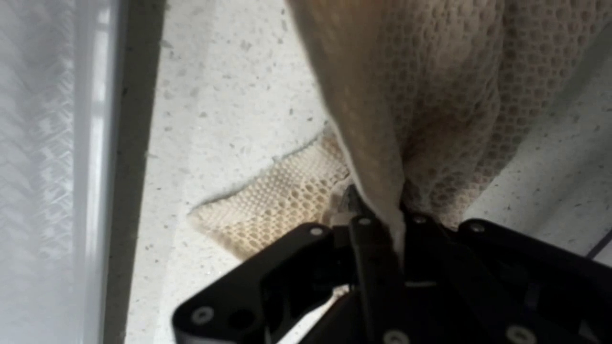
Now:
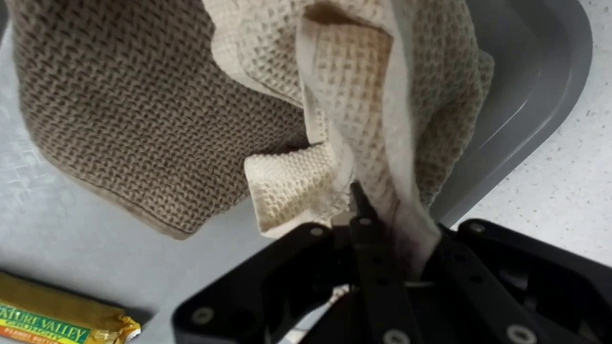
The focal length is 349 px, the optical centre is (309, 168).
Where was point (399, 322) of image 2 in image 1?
on the gripper
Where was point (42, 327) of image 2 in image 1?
out of view
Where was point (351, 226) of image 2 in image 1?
on the gripper
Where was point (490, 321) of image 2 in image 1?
on the gripper
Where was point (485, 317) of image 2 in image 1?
on the gripper
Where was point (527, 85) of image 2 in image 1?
out of view
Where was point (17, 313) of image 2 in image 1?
out of view
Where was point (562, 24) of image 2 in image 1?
out of view
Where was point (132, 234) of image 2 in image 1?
out of view
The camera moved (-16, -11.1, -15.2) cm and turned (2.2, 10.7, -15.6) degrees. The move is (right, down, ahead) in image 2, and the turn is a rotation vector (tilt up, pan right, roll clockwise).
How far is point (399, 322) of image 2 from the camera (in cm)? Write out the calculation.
Match in image 1: it moves with the camera, so can't triangulate
Estimated depth: about 7.2 cm
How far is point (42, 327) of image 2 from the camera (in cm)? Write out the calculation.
Match in image 1: out of view, so can't triangulate
Estimated depth: about 24.4 cm
